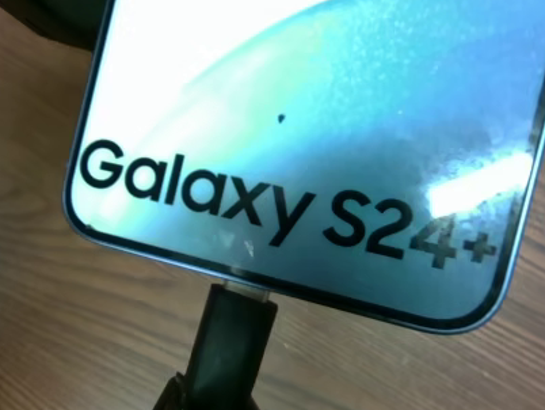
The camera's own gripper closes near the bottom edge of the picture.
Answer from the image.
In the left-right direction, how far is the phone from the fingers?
right: 0.015m
